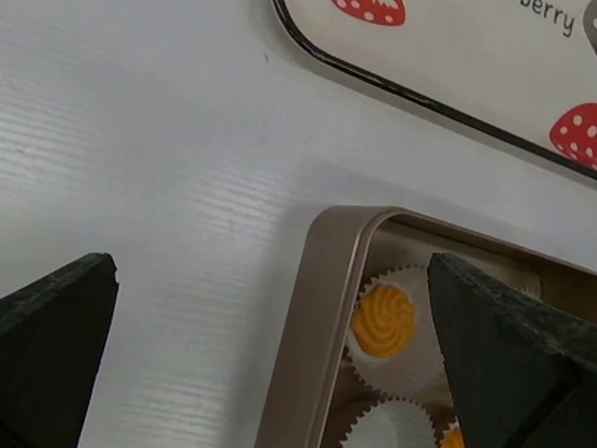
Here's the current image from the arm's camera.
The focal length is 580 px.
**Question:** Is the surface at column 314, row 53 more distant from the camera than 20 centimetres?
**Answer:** Yes.

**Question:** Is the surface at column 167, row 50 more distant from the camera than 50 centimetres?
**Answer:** No.

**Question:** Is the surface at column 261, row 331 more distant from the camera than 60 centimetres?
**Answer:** No.

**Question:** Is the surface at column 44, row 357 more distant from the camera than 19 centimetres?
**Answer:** No.

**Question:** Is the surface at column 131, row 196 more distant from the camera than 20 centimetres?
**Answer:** Yes.

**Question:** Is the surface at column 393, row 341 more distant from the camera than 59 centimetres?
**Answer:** No.

